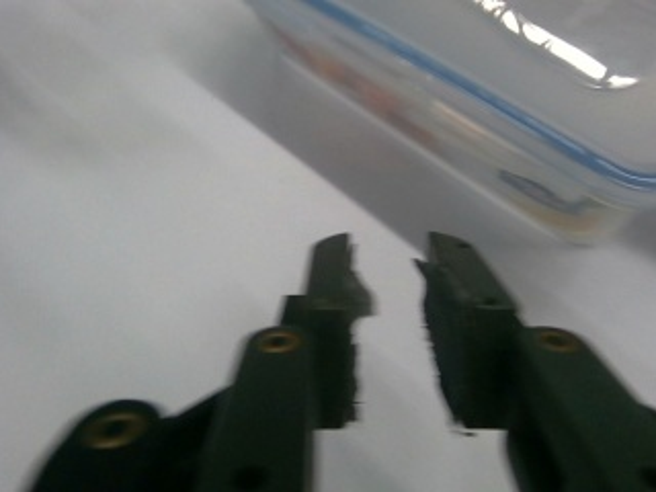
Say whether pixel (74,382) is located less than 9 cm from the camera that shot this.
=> no
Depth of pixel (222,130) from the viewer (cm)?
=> Around 20.7 cm.
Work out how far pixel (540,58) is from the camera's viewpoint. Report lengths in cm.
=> I'd say 19.9 cm.
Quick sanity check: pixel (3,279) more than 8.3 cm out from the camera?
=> yes
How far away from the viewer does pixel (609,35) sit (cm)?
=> 20.1 cm from the camera.
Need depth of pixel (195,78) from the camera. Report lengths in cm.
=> It's about 22.3 cm away.
